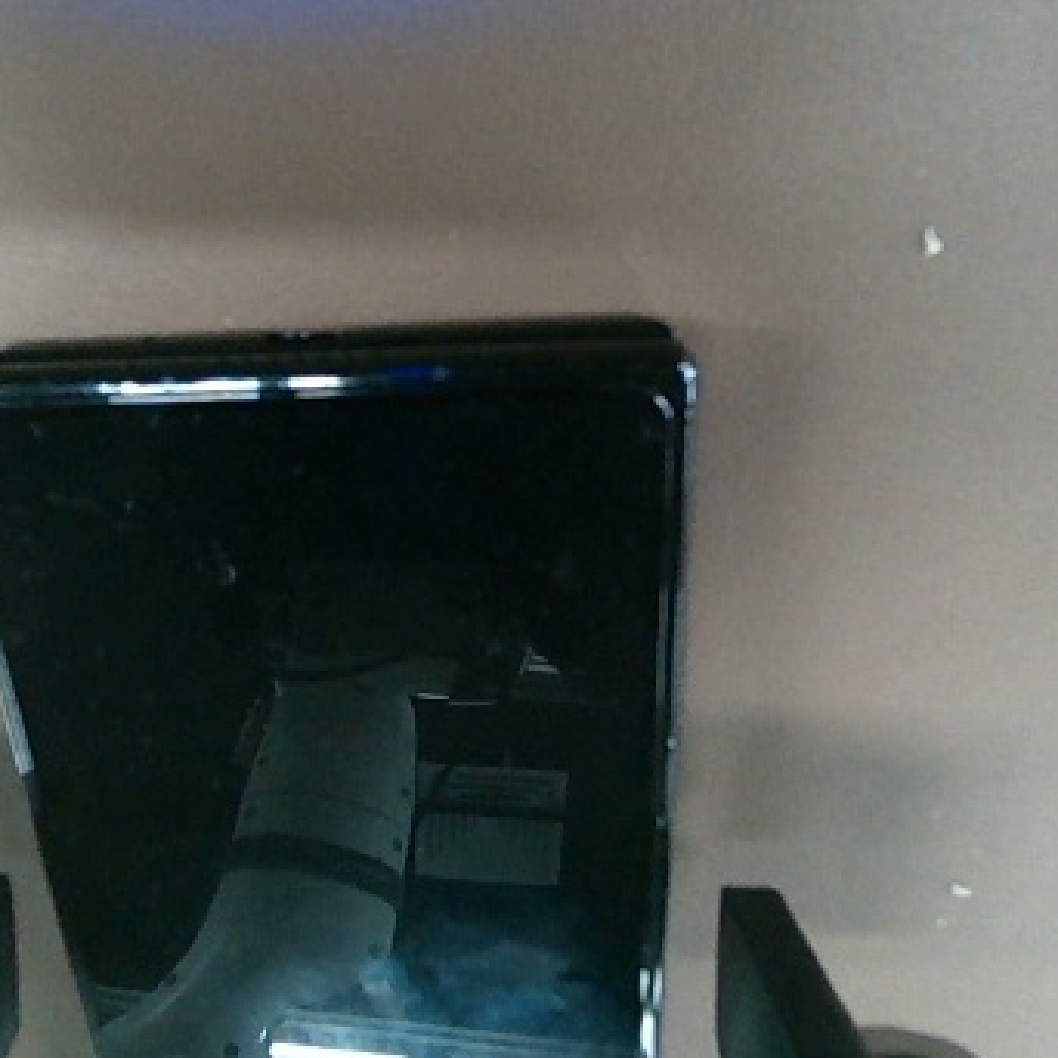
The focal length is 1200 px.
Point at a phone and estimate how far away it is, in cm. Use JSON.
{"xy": [329, 595], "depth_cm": 12.0}
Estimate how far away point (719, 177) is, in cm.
10.9
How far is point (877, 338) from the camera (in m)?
0.116
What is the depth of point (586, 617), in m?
0.120
